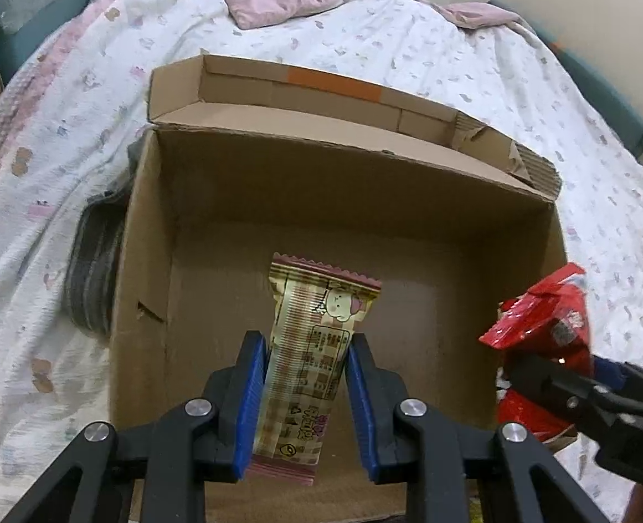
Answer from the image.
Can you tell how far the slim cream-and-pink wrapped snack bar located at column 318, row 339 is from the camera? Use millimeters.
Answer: Somewhere near 111 mm.
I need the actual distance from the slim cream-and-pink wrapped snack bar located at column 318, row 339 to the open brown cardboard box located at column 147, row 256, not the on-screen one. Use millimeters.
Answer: Roughly 102 mm in a straight line.
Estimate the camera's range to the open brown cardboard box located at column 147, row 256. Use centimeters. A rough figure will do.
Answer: About 16 cm.
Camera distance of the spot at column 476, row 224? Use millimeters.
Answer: That's 257 mm.
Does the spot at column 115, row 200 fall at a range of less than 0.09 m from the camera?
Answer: no
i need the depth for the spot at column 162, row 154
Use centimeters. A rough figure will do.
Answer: Depth: 16 cm.
